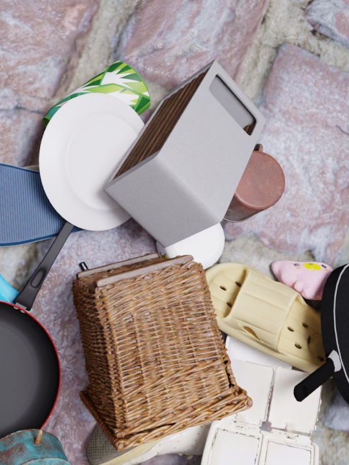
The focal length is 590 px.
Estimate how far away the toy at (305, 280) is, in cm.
91.4
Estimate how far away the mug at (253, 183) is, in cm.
89.9
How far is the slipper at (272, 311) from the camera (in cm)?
86.0
